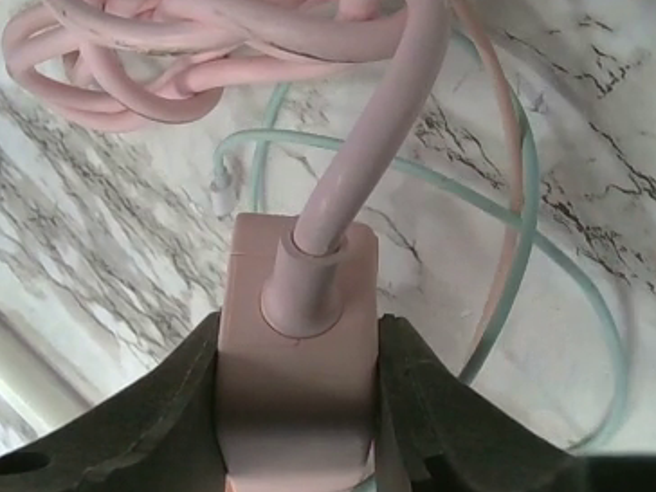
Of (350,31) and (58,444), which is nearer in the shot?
(58,444)

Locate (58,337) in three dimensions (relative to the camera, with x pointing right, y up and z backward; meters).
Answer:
(-0.152, -0.052, -0.400)

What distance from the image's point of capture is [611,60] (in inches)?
5.87

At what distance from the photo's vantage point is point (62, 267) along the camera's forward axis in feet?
1.17

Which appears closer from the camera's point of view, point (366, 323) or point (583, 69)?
point (366, 323)

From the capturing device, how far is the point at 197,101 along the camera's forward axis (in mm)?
212

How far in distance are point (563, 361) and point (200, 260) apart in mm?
145

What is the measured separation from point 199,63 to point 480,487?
170 millimetres

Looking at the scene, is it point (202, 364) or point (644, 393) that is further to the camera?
point (644, 393)

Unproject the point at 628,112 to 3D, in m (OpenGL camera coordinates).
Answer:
(0.066, 0.029, -0.152)

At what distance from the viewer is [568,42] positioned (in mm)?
153

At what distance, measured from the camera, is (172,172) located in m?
0.26

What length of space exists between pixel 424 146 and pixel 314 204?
0.284 ft

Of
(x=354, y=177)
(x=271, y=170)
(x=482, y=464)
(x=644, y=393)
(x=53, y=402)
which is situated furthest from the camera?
(x=53, y=402)

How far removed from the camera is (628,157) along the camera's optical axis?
157 mm

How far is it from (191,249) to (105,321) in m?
0.10

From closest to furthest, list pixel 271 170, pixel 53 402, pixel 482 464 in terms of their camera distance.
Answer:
pixel 482 464
pixel 271 170
pixel 53 402

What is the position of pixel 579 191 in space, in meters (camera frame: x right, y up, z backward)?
(0.060, 0.013, -0.168)

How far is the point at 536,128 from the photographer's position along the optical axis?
6.58 inches

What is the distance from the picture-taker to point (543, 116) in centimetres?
16.4

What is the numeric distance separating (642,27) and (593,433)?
0.11 m

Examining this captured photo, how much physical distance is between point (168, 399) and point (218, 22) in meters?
0.08

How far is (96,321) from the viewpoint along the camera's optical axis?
36.1 cm
